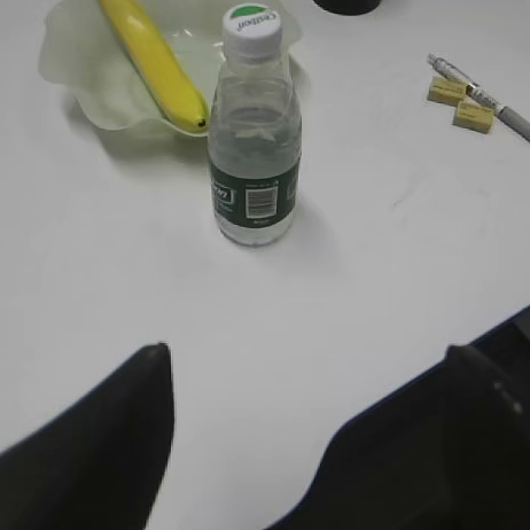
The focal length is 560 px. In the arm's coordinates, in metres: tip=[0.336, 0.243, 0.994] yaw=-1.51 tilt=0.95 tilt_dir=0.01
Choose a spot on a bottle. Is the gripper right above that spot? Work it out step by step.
Bottle: at (255, 127)
Going straight down, the gripper lands at: (267, 529)
Offset right in the image ≈ -0.017 m
Offset up in the image ≈ 0.194 m
Image right, in the arm's axes = (cos(yaw), sin(yaw)) = (cos(-1.51), sin(-1.51)) = (0.061, -0.998)
Image up, in the arm's axes = (-sin(yaw), cos(yaw)) = (0.998, 0.061)
Move = offset right × image right + offset up × image up = -0.017 × (0.061, -0.998) + 0.194 × (0.998, 0.061) = (0.193, 0.029) m
New position = tip + move = (0.336, 0.243) + (0.193, 0.029) = (0.529, 0.272) m
Length of the move = √(0.193² + 0.029²) = 0.195 m
Lined up (within 0.02 m)? 0.195 ≥ 0.02, so no
